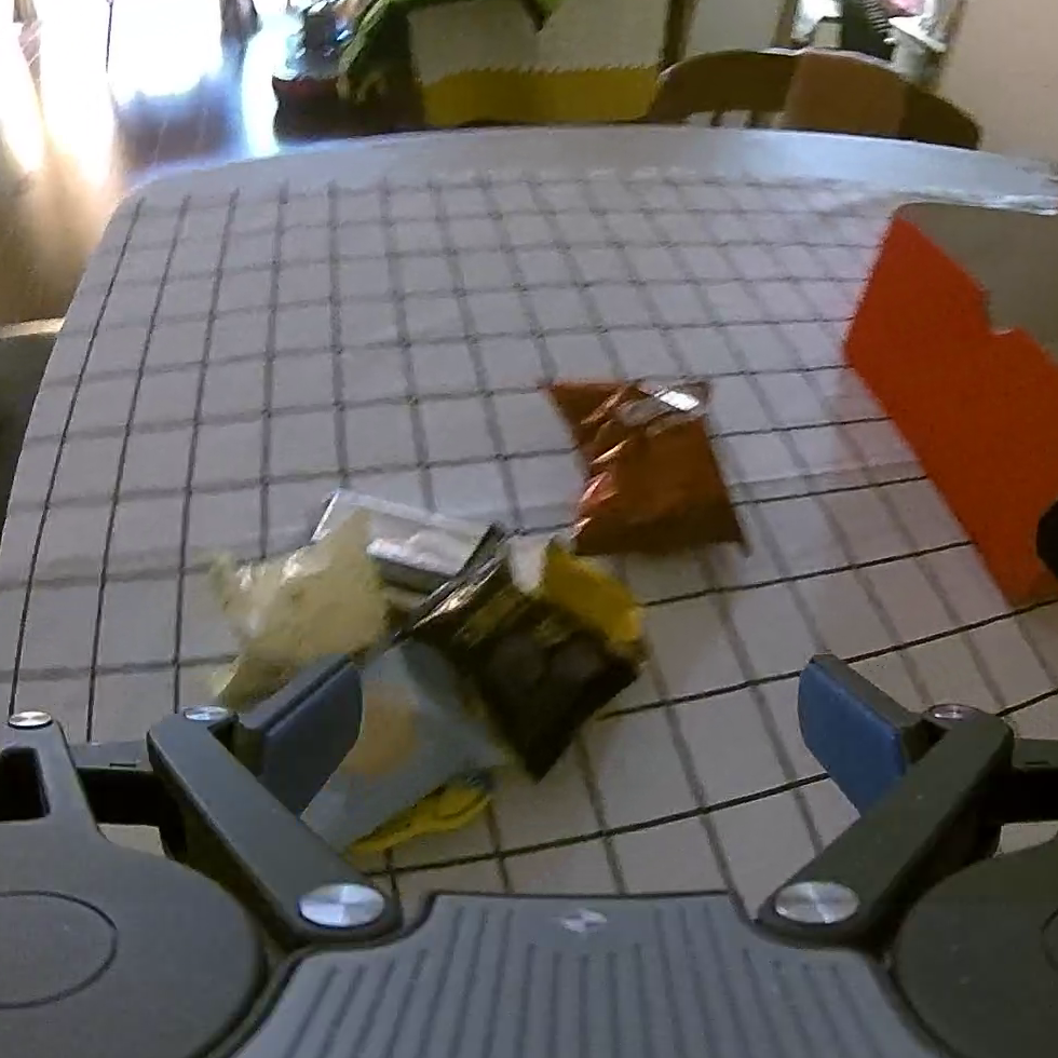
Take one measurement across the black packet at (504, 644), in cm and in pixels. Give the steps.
Physical size ≈ 6.9 cm
Endpoints: (444, 588), (585, 720)
Size in the image = √((585 - 444)² + (720 - 588)²) = 193 px
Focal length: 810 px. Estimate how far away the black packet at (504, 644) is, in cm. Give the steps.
Depth = focal length · physical size / size in the image = 810 · 6.9 / 193 = 29.0 cm
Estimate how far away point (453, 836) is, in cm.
26.7
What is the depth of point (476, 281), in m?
0.500
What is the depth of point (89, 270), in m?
0.472
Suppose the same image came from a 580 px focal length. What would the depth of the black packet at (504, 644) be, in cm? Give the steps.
Depth = focal length · physical size / size in the image = 580 · 6.9 / 193 = 20.7 cm
